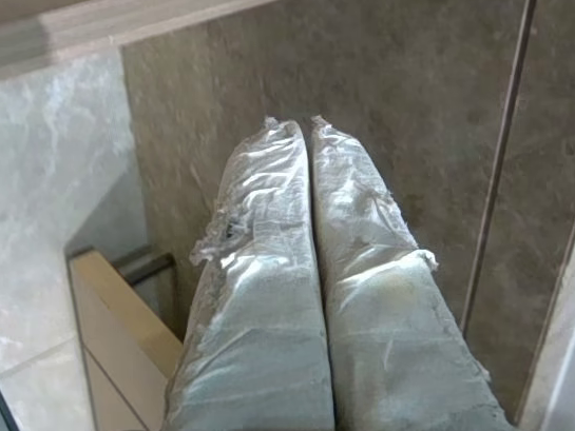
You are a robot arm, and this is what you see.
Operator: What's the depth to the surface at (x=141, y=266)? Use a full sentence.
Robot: The surface at (x=141, y=266) has a depth from the camera of 37.4 in.
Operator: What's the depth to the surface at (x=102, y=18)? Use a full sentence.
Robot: The surface at (x=102, y=18) has a depth from the camera of 11.5 in.
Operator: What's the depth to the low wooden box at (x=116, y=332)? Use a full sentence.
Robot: The low wooden box at (x=116, y=332) has a depth from the camera of 33.8 in.
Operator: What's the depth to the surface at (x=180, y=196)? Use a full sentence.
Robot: The surface at (x=180, y=196) has a depth from the camera of 33.2 in.
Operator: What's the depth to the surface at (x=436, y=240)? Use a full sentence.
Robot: The surface at (x=436, y=240) has a depth from the camera of 19.8 in.
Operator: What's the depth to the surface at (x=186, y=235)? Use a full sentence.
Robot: The surface at (x=186, y=235) has a depth from the camera of 34.8 in.
